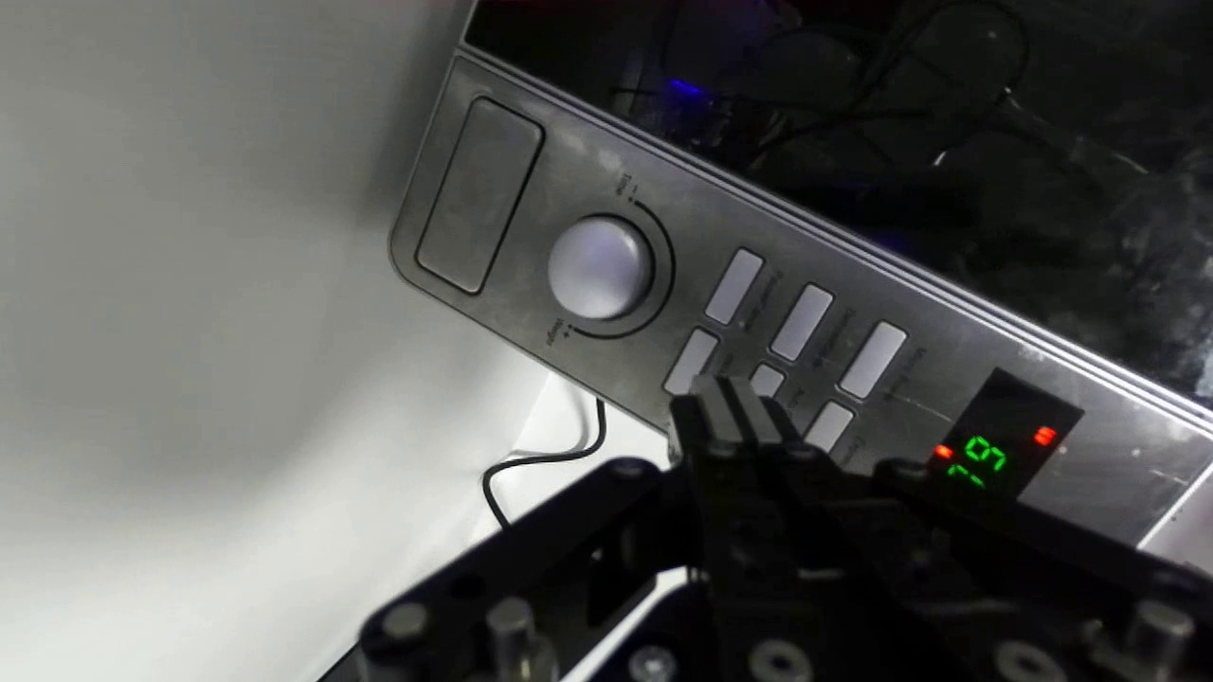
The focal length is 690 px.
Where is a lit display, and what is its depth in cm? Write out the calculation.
Location: (1005, 435)
Opposite edges: (965, 409), (1041, 466)
Size in the image = √((1041 − 965)² + (466 − 409)²) = 95 px
Physical size ≈ 2.4 cm
Depth = focal length × physical size / size in the image = 690 × 2.4 / 95 = 17.4 cm
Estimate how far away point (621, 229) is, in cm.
20.5
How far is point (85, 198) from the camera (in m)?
0.156
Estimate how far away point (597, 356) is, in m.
0.223
